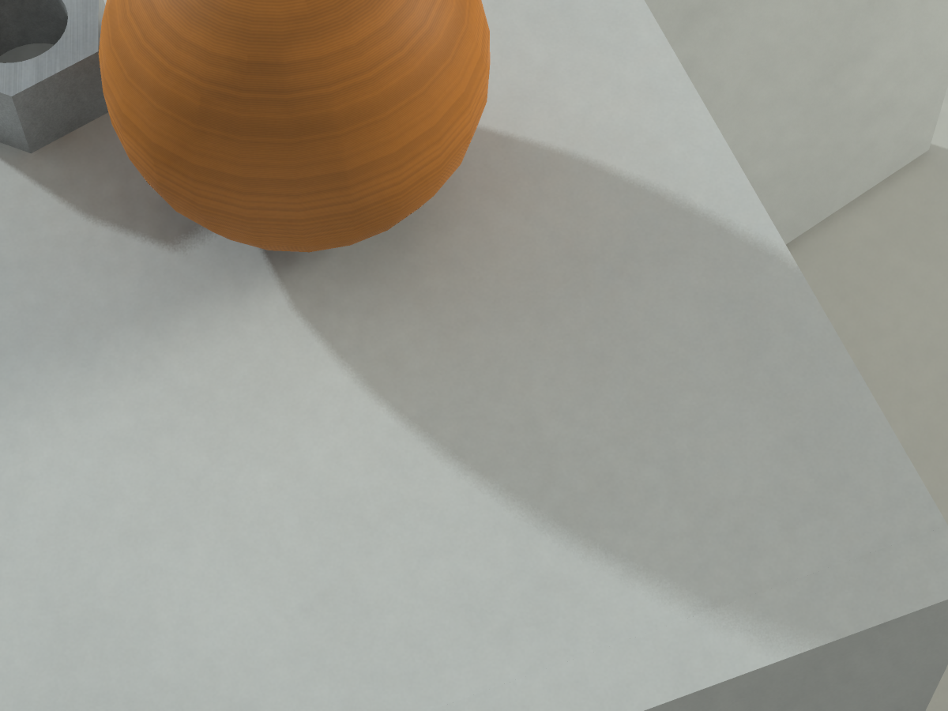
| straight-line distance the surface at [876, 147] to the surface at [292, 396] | 58.8 centimeters |
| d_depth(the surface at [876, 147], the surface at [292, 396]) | 52.6 centimeters |
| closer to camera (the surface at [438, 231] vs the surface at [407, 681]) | The surface at [407, 681] |
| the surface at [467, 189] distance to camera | 42.7 centimeters |
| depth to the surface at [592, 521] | 38.1 centimeters |
